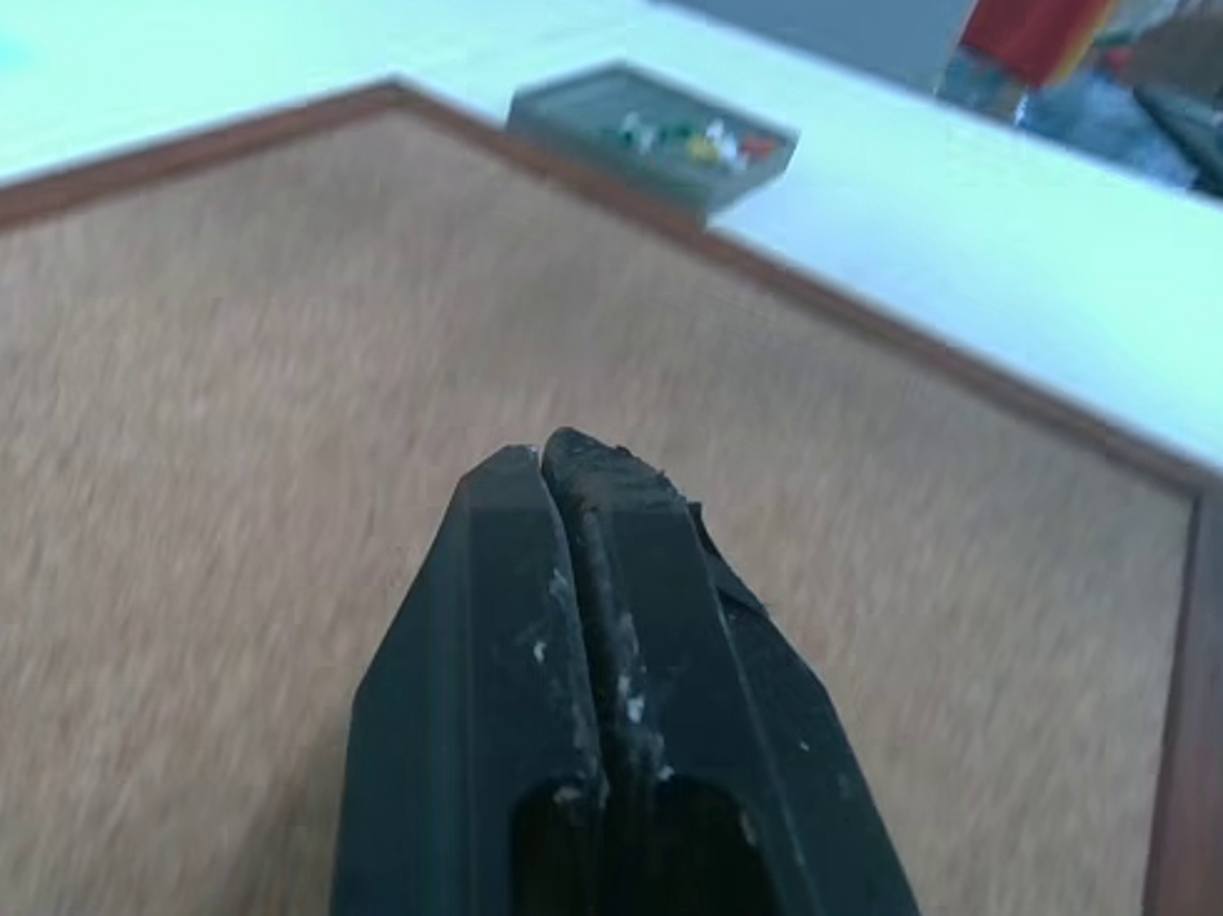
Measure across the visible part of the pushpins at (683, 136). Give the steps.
Physical size ≈ 6.4 cm
Edges: (616, 124), (773, 154)
Size in pixels = √((773 - 616)² + (154 - 124)²) = 160 px
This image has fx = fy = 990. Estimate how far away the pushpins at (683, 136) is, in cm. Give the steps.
Depth = focal length × physical size / size in pixels = 990 × 6.4 / 160 = 39.6 cm
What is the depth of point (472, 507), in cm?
7.6
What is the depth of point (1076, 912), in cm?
14.4
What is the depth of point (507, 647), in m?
0.063
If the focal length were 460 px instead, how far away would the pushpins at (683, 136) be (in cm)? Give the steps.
Depth = focal length × physical size / size in pixels = 460 × 6.4 / 160 = 18.4 cm
